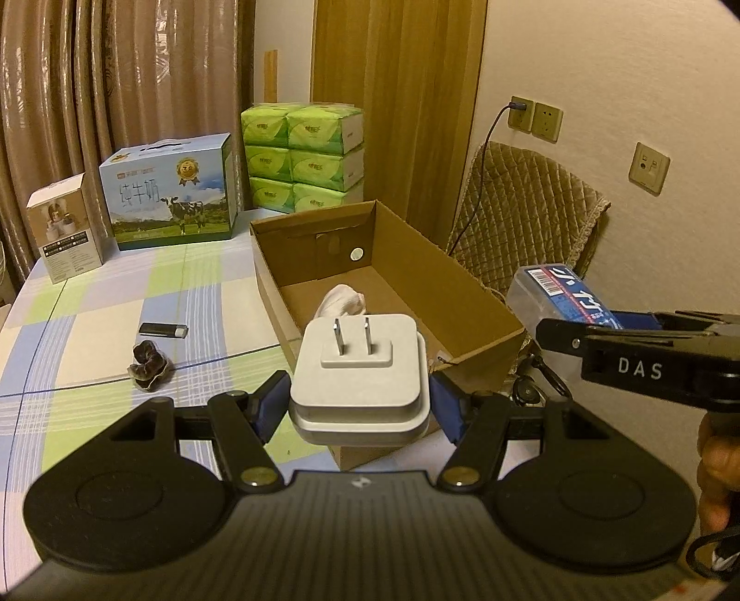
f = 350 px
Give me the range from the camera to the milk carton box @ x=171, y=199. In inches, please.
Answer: ~23.3 inches.
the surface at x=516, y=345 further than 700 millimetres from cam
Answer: No.
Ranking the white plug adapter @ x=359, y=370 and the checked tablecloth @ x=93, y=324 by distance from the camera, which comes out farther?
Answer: The checked tablecloth.
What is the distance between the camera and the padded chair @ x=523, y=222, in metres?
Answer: ~0.778 metres.
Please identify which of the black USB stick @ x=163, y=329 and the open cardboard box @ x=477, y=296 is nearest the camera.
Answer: The open cardboard box.
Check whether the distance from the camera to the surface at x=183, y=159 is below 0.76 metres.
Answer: Yes.
